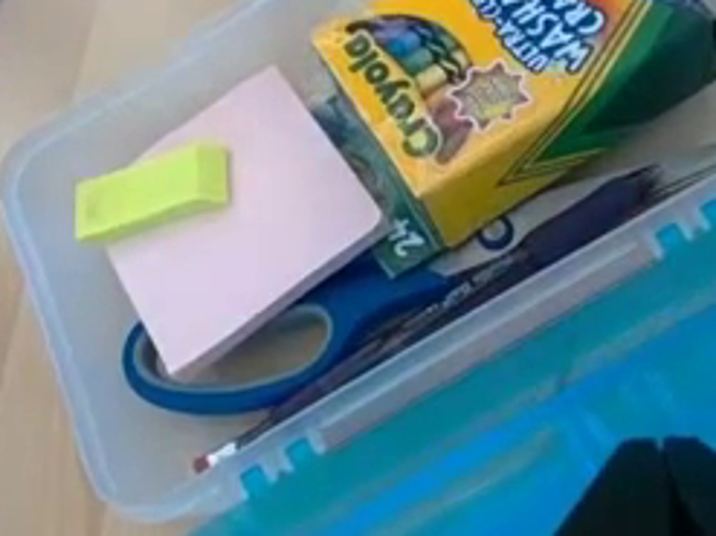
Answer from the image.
I'd like the distance from the camera to the small yellow block seen at (152, 189).
A. 29.5 centimetres B. 44.1 centimetres
-> A.
I'd like the distance from the camera to the green-yellow crayon box seen at (511, 47).
A. 55.9 centimetres B. 25.9 centimetres C. 12.0 centimetres D. 120.7 centimetres
-> B.
I'd like the distance from the camera to the point at (392, 236).
A. 18.2 centimetres B. 26.8 centimetres
-> B.
I'd like the distance from the camera to the point at (331, 131).
A. 29.1 centimetres B. 7.2 centimetres C. 14.4 centimetres
-> A.
I'd like the distance from the camera to the point at (271, 212).
A. 28.2 centimetres B. 40.8 centimetres
-> A.
